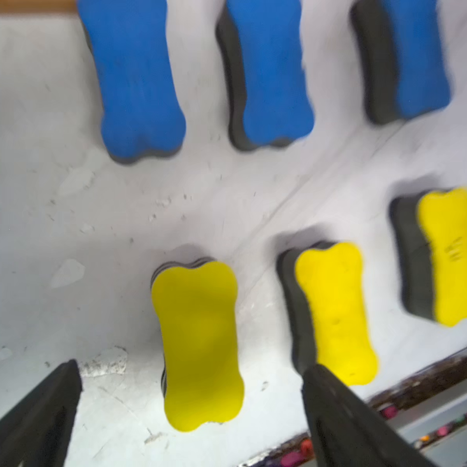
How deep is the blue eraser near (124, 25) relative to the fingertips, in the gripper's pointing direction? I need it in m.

0.07 metres forward.

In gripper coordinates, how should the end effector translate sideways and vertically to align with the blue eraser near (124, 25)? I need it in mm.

You'd move 30 millimetres left and 111 millimetres up.

